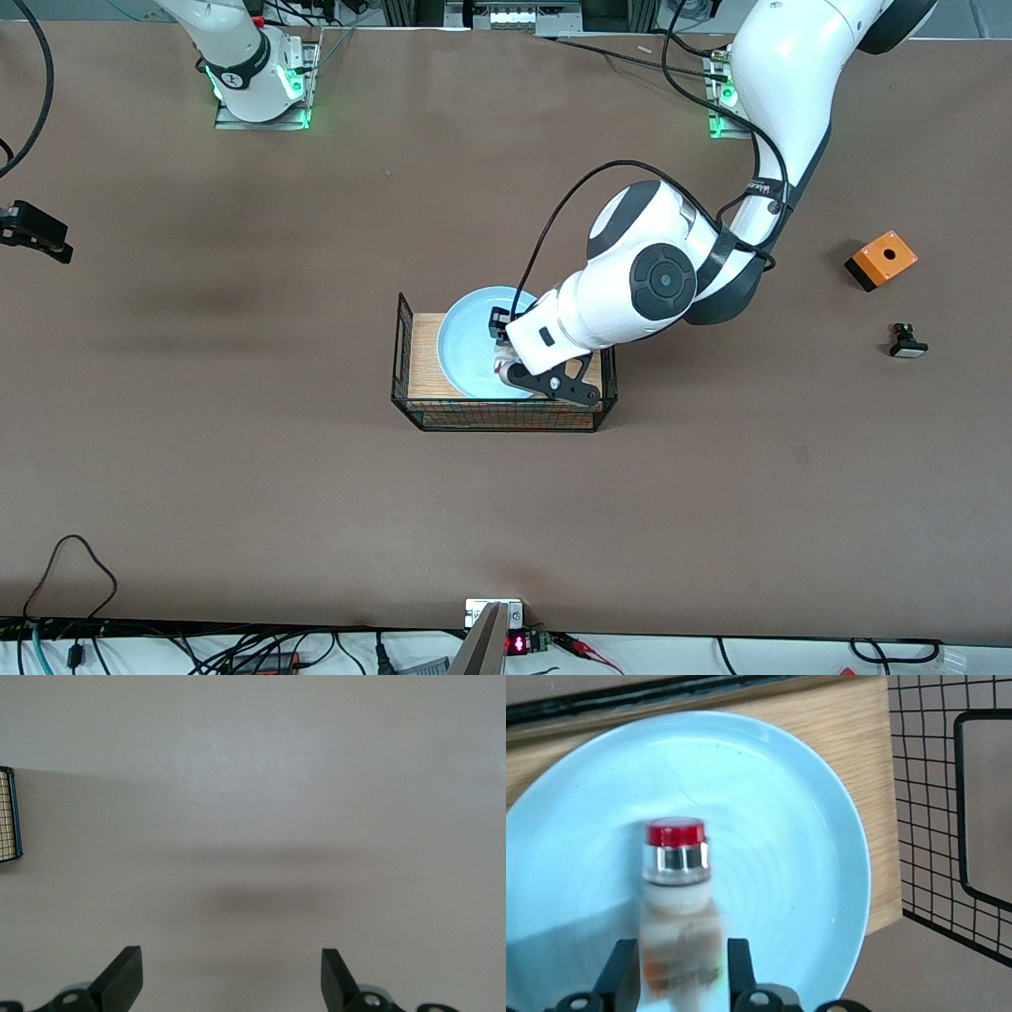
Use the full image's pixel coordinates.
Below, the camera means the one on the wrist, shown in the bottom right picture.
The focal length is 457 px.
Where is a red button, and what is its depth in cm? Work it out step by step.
Pixel: (677, 835)
Edges: (647, 832), (705, 832)
Size in the image = 705 - 647 = 58 px
Real size ~ 2.2 cm
Distance = focal length * real size / size in the image = 457 * 2.2 / 58 = 17.3 cm
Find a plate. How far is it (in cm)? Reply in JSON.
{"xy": [780, 848], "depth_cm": 22.4}
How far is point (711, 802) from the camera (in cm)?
20.4
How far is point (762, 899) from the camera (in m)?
0.224
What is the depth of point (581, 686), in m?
0.253
